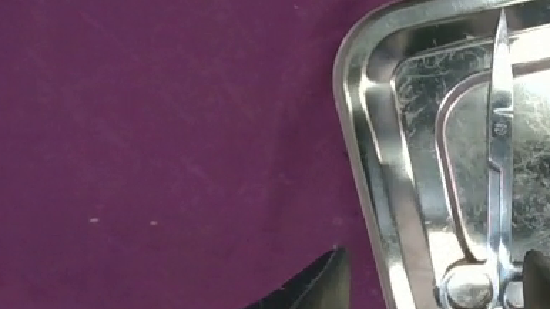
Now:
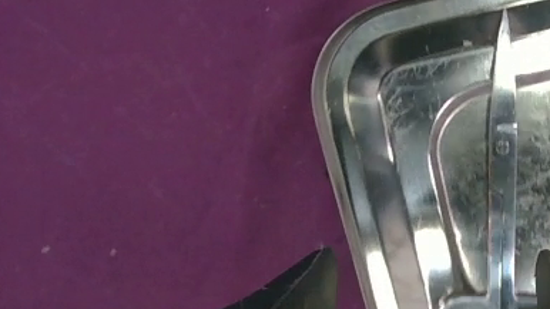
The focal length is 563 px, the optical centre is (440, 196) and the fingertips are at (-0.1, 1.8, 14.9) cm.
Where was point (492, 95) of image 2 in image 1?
[491, 83]
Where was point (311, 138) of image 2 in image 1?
[332, 120]
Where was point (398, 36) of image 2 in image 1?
[409, 30]
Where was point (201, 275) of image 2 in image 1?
[232, 244]
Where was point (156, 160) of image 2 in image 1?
[194, 140]
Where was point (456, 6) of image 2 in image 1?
[460, 4]
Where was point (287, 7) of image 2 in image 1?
[312, 5]
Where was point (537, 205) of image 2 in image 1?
[532, 182]
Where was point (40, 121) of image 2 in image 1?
[94, 106]
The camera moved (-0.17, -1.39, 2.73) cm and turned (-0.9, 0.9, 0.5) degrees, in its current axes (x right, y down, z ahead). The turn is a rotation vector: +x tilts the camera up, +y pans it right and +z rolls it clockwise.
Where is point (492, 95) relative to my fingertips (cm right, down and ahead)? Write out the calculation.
Same point in image 1: (491, 83)
Lens distortion: small
Corrected for the turn = (491, 83) rotated by (0.9, -0.9, -0.5) degrees = (481, 74)
Shift in y = 74 - 95 = -21 px
Pixels from centre = 74 - 196 = -122 px
Depth = (focal length × move down - pixels from centre × move ahead) / shift = (563 × (-1.39) - (-122) × 2.73) / (-21) = (-782.57 - (-333.06)) / (-21) = -449.51 / (-21) = 21.4 cm
Right of the camera = (x - centre x) × depth / focal length = (492 - 440) × 21.4 / 563 = 2.0 cm
Down from the camera = (y - centre y) × depth / focal length = (95 - 196) × 21.4 / 563 = -3.8 cm
Offset = (right, down, depth) - fingertips = (2.0, -3.8, 21.4) - (-0.1, 1.8, 14.9) = (2.1, -5.6, 6.5) cm
Between the fingers? no
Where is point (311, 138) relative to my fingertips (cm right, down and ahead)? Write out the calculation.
Same point in image 1: (332, 120)
Lens distortion: small
Corrected for the turn = (332, 120) rotated by (0.9, -0.9, -0.5) degrees = (322, 112)
Shift in y = 112 - 138 = -26 px
Pixels from centre = 112 - 196 = -84 px
Depth = (focal length × move down - pixels from centre × move ahead) / shift = (563 × (-1.39) - (-84) × 2.73) / (-26) = (-782.57 - (-229.32)) / (-26) = -553.25 / (-26) = 21.3 cm
Right of the camera = (x - centre x) × depth / focal length = (311 - 440) × 21.3 / 563 = -4.9 cm
Down from the camera = (y - centre y) × depth / focal length = (138 - 196) × 21.3 / 563 = -2.2 cm
Offset = (right, down, depth) - fingertips = (-4.9, -2.2, 21.3) - (-0.1, 1.8, 14.9) = (-4.8, -4.0, 6.4) cm
Between the fingers? no
